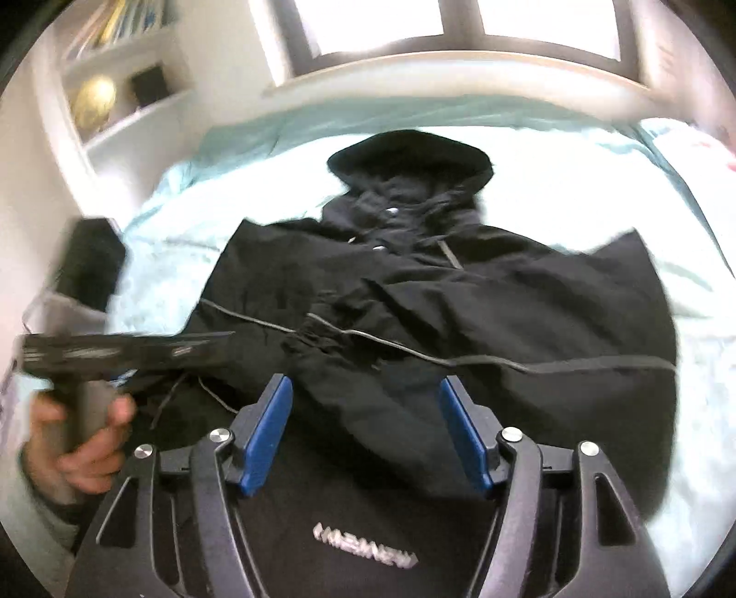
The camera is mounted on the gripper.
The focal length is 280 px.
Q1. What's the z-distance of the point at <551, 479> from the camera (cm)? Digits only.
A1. 6.1

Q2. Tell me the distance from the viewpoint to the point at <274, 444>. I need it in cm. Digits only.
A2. 9.0

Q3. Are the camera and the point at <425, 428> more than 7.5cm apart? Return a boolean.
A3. True

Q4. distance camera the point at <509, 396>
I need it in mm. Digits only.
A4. 168

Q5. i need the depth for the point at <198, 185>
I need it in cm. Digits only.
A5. 72.0

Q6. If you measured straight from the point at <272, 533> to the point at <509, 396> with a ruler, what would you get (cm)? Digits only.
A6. 18.3

